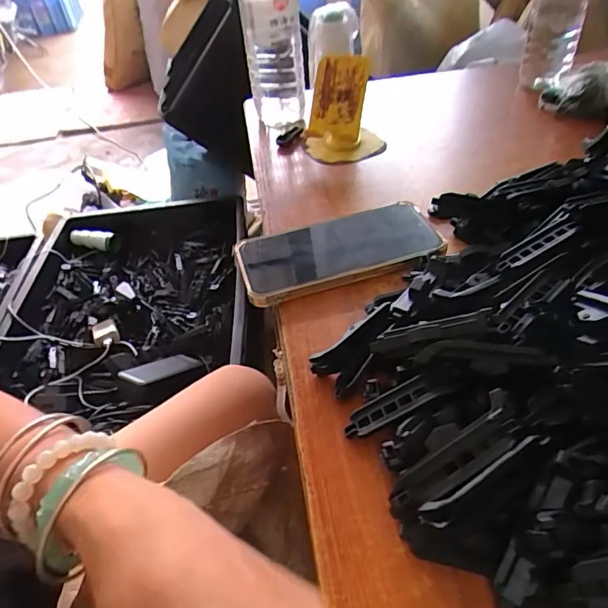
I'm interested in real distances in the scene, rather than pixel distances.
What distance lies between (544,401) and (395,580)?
118mm

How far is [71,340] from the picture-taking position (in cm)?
85.8

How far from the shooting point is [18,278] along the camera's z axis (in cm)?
98.6

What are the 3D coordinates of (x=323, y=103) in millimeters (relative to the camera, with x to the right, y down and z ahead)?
(22, -227, 550)

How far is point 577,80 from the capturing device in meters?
0.585

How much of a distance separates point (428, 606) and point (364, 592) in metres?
0.029

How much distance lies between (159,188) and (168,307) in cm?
64.3

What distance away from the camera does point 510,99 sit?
2.302ft

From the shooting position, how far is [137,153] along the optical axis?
2083 mm

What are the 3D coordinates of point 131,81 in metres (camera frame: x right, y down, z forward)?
(-0.910, -1.176, 2.575)

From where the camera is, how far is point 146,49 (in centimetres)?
229.4

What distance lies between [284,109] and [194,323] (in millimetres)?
410

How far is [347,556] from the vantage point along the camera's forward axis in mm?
241

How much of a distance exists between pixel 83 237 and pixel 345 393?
3.097 ft

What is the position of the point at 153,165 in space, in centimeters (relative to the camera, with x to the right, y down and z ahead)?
(-43.7, -40.2, 141.2)

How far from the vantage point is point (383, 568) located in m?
0.237

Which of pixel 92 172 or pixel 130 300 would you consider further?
pixel 92 172

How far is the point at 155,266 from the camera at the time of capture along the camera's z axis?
39.85 inches

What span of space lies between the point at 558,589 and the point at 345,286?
24.7 cm

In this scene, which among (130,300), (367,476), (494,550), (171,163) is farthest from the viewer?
(171,163)

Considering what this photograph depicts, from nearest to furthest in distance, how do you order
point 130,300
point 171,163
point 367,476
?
point 367,476 → point 130,300 → point 171,163

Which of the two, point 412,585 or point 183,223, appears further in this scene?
point 183,223

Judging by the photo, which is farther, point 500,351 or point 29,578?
point 29,578
